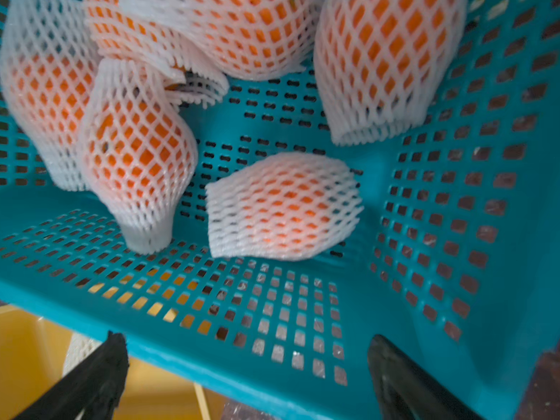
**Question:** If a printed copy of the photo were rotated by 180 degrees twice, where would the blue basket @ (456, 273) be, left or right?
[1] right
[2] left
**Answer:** [1] right

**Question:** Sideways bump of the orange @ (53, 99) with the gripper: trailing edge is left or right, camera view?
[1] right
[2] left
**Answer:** [1] right

